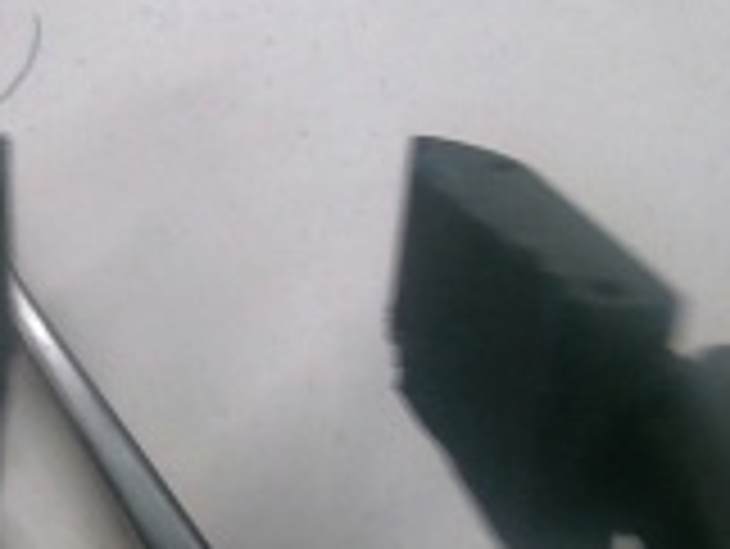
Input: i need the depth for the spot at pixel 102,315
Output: 13.4cm
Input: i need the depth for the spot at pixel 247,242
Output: 14.4cm
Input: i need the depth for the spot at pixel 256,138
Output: 14.8cm
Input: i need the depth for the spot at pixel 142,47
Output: 14.6cm
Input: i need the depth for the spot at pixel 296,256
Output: 14.6cm
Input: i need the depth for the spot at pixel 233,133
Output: 14.8cm
